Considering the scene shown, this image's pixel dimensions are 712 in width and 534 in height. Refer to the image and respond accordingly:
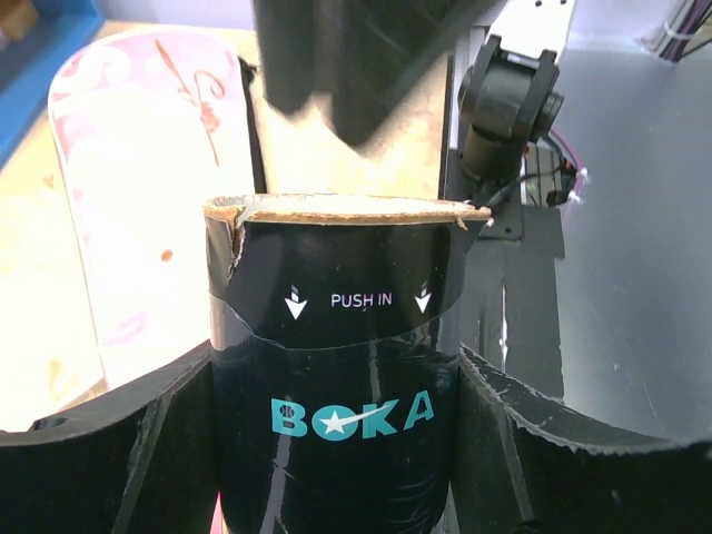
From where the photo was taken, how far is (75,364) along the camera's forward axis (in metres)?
0.385

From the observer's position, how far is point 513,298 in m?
0.410

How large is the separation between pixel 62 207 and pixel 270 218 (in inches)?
20.26

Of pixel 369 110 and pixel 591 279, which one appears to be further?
pixel 591 279

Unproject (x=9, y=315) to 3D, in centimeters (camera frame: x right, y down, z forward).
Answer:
(-33.9, 4.3, 41.1)

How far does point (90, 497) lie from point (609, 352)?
1.354ft

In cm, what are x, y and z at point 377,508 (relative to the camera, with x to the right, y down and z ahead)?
(0.3, 5.2, 9.4)

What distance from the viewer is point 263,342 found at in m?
0.086

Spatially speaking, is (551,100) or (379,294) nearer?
(379,294)

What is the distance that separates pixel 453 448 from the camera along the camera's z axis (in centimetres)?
10.9

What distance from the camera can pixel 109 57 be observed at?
579 mm

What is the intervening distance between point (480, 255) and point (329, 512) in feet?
1.218

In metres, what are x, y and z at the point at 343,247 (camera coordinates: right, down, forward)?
(-0.004, -0.004, 0.078)

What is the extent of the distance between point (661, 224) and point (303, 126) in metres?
0.422

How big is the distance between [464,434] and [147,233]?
0.400 meters

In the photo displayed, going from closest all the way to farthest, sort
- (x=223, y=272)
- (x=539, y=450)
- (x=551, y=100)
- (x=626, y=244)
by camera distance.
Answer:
(x=539, y=450)
(x=223, y=272)
(x=551, y=100)
(x=626, y=244)

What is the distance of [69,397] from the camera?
370 millimetres

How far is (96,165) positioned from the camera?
0.469 meters

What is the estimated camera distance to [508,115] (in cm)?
37.6

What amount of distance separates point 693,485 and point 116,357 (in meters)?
0.395

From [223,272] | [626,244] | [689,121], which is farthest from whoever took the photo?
[689,121]

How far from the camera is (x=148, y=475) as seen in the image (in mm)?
77
